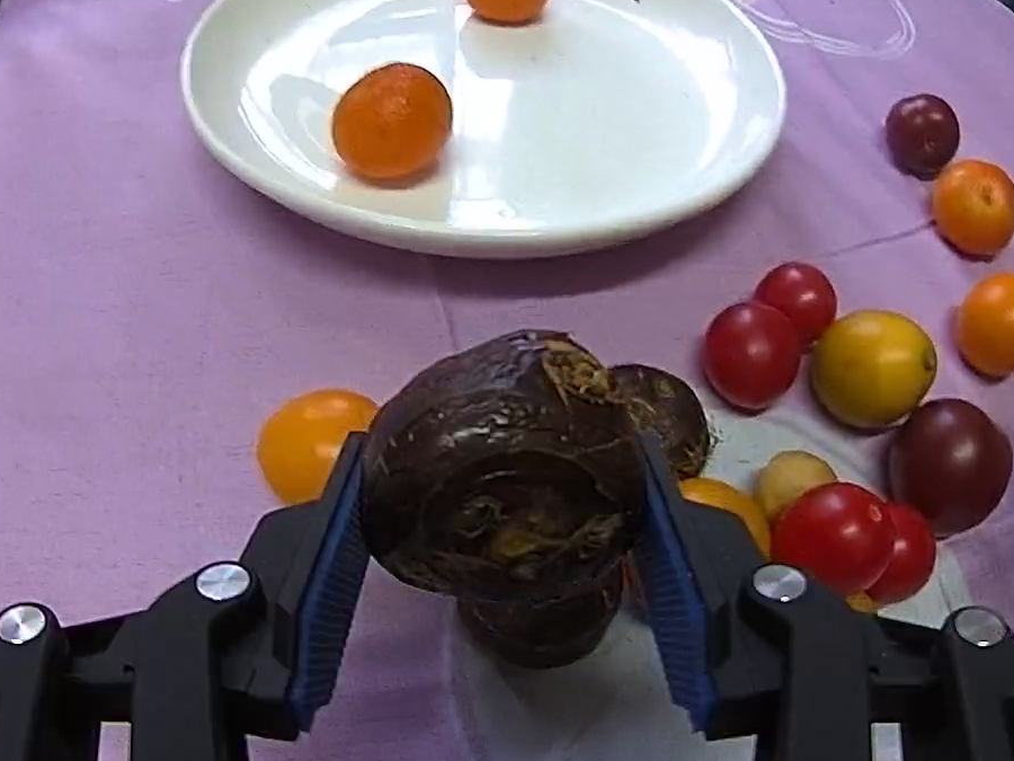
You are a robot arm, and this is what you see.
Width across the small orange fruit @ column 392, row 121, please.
4.3 cm
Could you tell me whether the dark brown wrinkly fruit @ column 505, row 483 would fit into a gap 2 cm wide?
No
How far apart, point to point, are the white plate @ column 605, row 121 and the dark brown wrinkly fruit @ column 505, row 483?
22.0 cm
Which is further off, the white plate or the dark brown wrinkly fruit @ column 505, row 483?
The white plate
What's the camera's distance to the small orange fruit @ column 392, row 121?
22.7 cm
